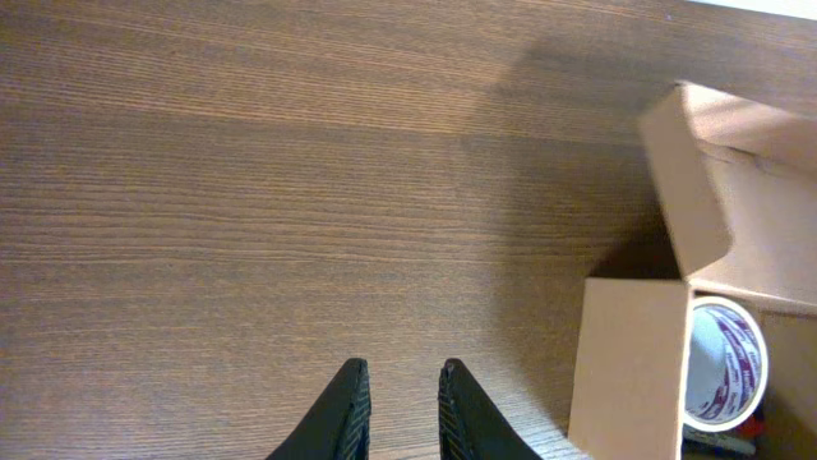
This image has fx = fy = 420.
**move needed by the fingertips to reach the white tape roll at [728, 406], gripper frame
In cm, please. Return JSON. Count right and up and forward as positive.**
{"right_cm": 23.2, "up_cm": -17.4, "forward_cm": 14.2}

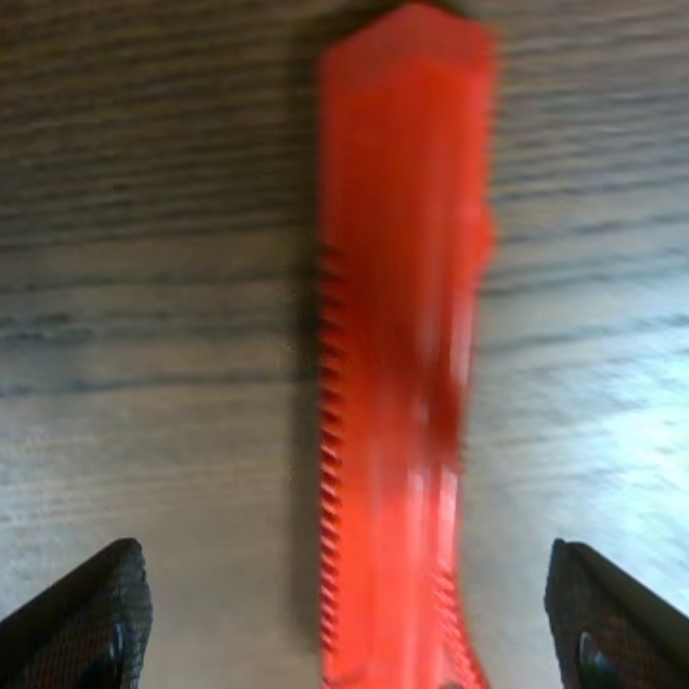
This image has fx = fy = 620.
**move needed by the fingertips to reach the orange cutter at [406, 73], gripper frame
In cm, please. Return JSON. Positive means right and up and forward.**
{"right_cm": 0.7, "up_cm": 6.9, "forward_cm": 2.1}

